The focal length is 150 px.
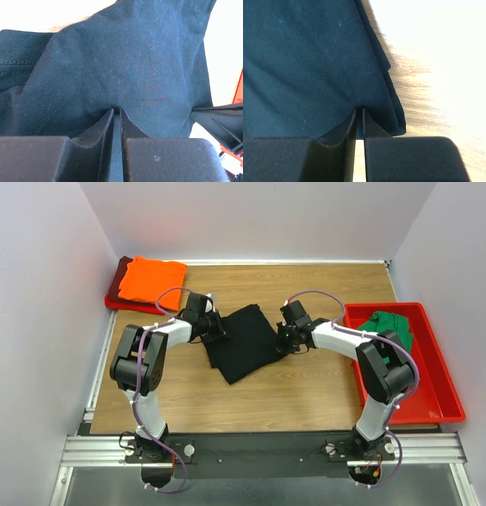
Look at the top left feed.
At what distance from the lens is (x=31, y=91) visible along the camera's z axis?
99mm

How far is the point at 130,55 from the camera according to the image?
141mm

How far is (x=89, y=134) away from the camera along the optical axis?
0.08 m

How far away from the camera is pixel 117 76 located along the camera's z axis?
0.14m

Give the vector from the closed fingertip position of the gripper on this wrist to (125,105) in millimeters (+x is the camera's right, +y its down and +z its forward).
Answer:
(9, -6, 3)

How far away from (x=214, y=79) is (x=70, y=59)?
0.31 meters

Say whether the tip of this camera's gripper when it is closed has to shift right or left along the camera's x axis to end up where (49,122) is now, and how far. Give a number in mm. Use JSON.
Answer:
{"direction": "left", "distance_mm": 49}

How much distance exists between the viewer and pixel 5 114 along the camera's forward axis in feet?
0.32

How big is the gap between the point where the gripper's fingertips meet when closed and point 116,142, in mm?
35

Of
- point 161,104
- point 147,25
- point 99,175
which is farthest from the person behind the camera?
point 161,104

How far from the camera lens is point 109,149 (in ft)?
0.40

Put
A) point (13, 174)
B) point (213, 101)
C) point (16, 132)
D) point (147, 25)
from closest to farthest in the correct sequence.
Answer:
point (13, 174), point (16, 132), point (147, 25), point (213, 101)

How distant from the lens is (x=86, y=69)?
0.12 meters

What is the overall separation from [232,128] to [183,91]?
92mm

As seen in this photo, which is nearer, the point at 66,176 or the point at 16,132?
the point at 66,176

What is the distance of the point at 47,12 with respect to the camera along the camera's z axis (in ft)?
0.34

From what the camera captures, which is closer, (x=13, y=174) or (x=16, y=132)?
(x=13, y=174)

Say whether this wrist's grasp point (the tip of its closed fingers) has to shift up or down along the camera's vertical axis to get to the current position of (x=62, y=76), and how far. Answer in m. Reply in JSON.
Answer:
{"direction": "up", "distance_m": 0.030}

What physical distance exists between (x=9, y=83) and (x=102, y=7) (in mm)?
92

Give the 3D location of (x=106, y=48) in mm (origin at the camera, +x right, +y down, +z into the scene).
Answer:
(-13, -37, 126)

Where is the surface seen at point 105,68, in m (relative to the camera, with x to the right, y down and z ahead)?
(-0.015, -0.021, 0.128)

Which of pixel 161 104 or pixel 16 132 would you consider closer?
pixel 16 132

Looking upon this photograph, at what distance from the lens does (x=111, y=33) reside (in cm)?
12.5

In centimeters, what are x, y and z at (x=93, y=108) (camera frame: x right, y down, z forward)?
(-2.5, 1.4, 13.0)

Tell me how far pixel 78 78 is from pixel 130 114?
0.07m

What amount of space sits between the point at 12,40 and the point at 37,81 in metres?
0.03
